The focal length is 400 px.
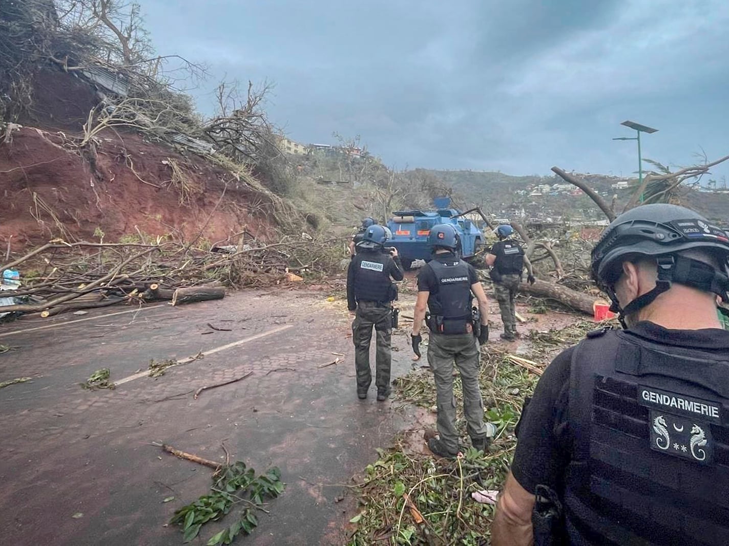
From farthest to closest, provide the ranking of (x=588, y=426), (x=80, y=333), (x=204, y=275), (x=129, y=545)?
(x=204, y=275) > (x=80, y=333) > (x=129, y=545) > (x=588, y=426)

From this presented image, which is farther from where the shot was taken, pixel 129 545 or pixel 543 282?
pixel 543 282

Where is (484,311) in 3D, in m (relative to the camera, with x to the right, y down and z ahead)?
(1.11, 0.36, 3.80)

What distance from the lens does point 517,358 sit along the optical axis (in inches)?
205

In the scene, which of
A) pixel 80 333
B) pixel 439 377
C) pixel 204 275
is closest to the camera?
pixel 439 377

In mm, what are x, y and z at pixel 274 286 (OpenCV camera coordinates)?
(-2504, 364, 11082)

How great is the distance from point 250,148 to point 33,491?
643 inches

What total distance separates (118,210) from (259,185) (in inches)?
215

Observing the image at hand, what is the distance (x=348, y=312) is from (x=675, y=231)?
23.2 ft

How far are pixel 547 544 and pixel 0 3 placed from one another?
53.5ft

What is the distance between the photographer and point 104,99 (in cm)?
1330

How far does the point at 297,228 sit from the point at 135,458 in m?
13.8

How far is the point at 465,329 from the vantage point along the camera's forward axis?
348 cm

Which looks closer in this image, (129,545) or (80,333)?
(129,545)

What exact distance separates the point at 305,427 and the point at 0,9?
14.6 metres

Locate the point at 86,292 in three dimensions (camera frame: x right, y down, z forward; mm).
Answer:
(-4789, 332, 6787)

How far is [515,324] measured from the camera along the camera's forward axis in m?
6.91

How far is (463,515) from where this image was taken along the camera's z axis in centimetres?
250

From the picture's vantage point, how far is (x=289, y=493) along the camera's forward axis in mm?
2763

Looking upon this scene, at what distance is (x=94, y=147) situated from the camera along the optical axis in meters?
11.8

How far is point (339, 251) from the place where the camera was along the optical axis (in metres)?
13.7

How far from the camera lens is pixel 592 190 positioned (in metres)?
7.76
